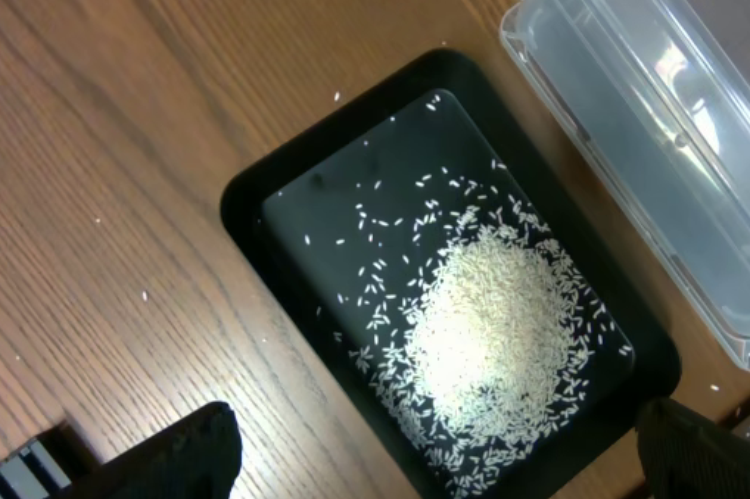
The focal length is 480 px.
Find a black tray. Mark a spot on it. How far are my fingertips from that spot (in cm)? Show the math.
Where the fingertips would meet: at (431, 426), depth ≈ 9.5 cm
Black tray: at (388, 140), depth ≈ 33.2 cm
Forward = object depth - fingertip depth = 33.2 - 9.5 = 23.7 cm
Right of the fingertips ≈ -3.2 cm
Down from the fingertips ≈ -11.5 cm
Distance = √(forward² + right² + down²) = √(23.7² + (-3.2)² + (-11.5)²) = 26.5 cm
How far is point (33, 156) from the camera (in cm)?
30.3
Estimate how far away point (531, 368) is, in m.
0.334
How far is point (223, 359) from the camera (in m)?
0.310
